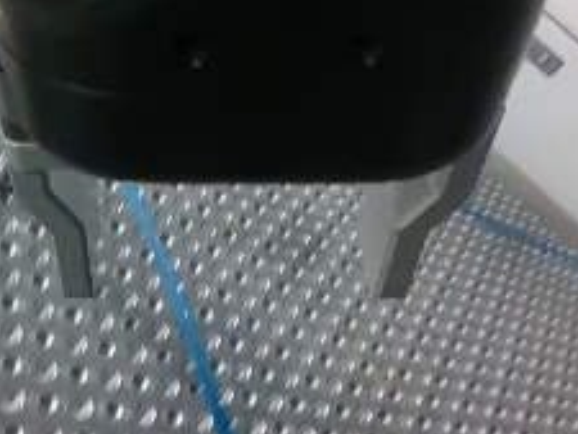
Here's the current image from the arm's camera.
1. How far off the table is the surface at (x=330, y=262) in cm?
0.0 cm
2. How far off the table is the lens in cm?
24.5 cm
